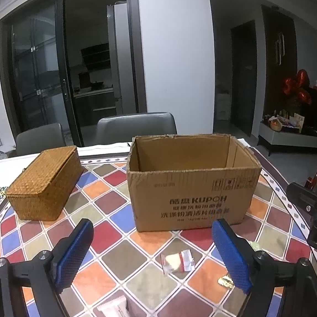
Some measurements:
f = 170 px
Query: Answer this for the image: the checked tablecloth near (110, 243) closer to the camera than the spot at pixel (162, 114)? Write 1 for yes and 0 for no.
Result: 1
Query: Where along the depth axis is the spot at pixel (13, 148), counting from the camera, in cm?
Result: 145.4 cm
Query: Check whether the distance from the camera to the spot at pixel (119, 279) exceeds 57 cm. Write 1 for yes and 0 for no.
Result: 0
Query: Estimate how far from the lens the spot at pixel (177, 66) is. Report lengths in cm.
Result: 123.8 cm
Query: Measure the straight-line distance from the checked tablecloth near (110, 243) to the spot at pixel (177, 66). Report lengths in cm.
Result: 134.3 cm
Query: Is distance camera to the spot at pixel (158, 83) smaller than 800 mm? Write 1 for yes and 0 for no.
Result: 0
